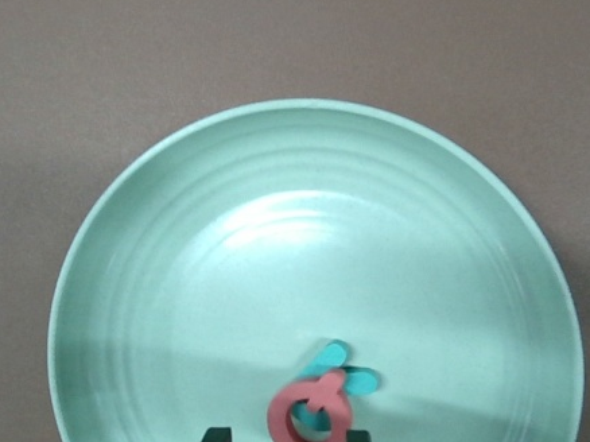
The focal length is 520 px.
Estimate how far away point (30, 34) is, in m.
0.220
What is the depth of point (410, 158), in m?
0.190
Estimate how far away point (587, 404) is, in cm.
20.4
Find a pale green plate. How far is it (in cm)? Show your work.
Location: (283, 227)
Edges: (59, 423), (555, 260)
Size in pixels = √((555 - 59)² + (423 - 260)²) = 522 px
True size ≈ 19.5 cm
Distance from the camera = focal length × true size / size in pixels = 520 × 19.5 / 522 = 19.4 cm
